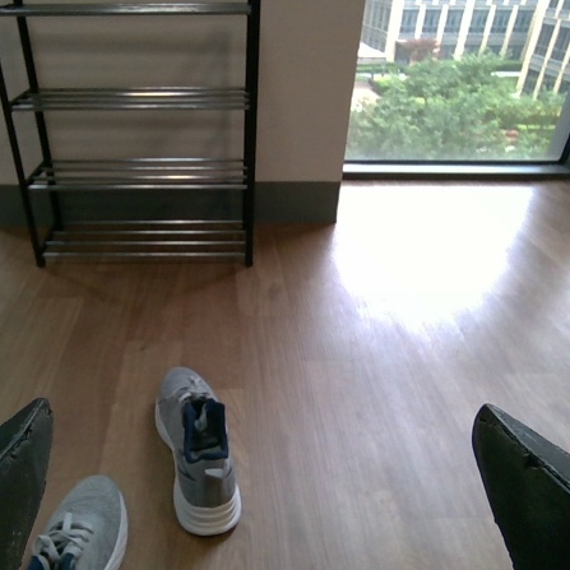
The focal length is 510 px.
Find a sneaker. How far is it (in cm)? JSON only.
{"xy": [189, 415], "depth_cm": 59.3}
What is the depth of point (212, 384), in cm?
82.3
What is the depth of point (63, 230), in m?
1.290
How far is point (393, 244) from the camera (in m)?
1.217
